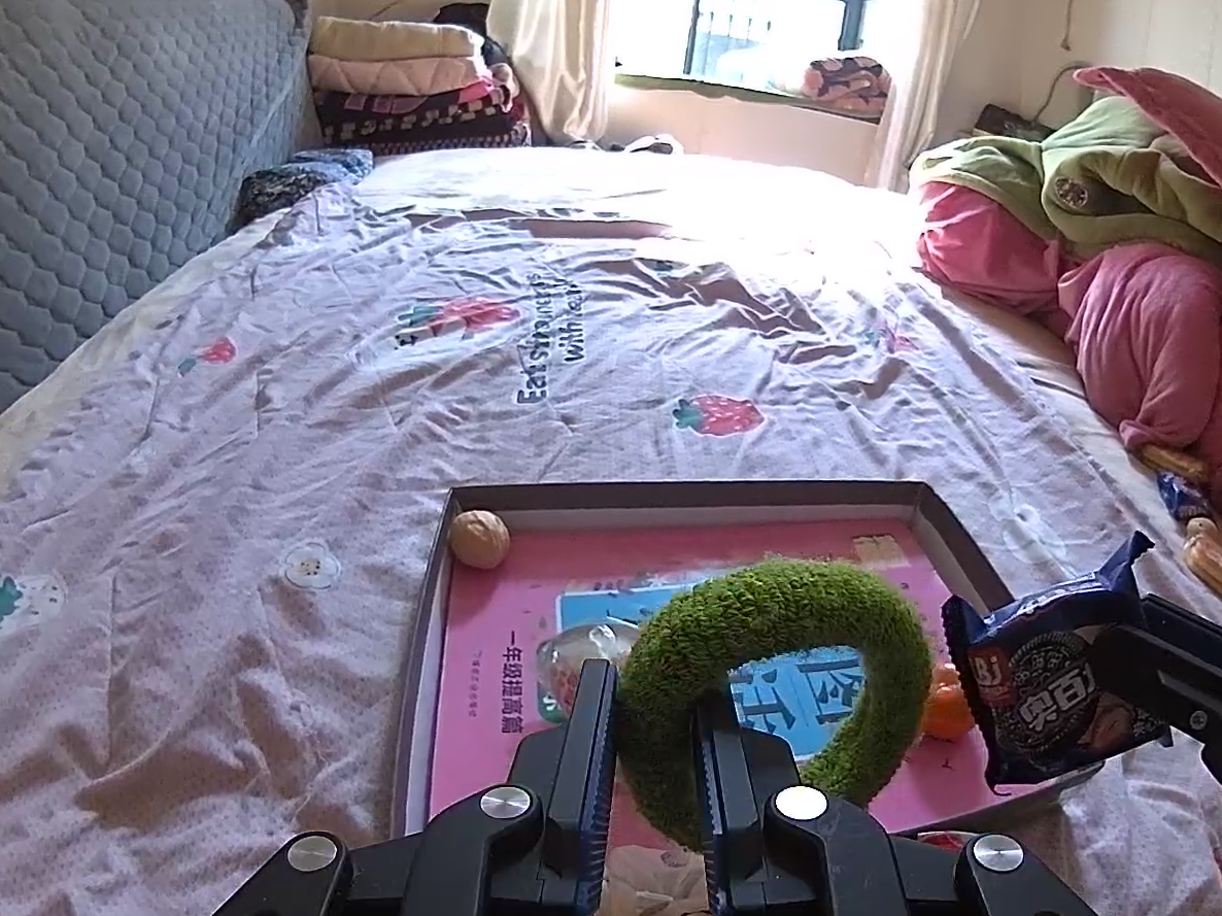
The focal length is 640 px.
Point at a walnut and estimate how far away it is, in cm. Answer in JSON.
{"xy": [478, 538], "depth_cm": 33.0}
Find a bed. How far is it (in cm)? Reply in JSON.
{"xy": [258, 530], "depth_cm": 32.6}
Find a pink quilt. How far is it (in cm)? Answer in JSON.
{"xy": [1186, 345], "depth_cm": 50.0}
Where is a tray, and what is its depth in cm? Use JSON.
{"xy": [963, 540], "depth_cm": 35.8}
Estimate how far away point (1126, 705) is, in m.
0.14
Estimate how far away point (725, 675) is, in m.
0.11
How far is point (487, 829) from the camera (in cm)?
7.2
